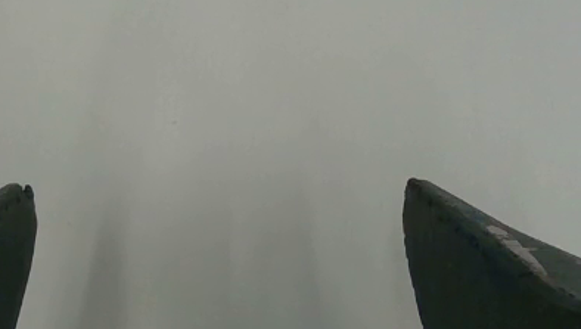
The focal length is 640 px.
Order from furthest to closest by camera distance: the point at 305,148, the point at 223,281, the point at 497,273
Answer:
the point at 305,148, the point at 223,281, the point at 497,273

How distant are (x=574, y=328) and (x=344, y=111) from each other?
5.85 inches

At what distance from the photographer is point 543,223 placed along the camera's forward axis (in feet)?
0.728

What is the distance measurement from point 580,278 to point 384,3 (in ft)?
0.563

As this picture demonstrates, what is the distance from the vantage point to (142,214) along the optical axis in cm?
20.6

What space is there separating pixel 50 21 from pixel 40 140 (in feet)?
0.167

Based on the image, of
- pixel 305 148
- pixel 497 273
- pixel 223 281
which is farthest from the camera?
pixel 305 148

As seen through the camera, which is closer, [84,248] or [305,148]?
[84,248]

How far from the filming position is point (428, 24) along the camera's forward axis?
0.246 meters

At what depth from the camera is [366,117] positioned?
0.227 meters

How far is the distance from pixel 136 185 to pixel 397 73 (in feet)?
0.334

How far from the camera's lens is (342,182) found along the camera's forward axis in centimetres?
21.7

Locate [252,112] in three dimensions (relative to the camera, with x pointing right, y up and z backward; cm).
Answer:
(-1.4, 1.8, -22.5)

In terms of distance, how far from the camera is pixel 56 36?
23.1cm

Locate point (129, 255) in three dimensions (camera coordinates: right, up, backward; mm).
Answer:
(-52, -29, -200)

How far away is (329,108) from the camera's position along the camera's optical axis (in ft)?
0.747

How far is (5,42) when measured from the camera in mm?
228

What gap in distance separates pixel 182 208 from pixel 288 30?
81 mm

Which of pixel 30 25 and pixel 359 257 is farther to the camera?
pixel 30 25

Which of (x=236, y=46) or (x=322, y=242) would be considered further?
(x=236, y=46)

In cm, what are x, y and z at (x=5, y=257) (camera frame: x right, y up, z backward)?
(-5.7, -1.9, -12.3)

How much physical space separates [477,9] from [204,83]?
10.9cm

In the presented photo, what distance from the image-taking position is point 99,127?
218 millimetres
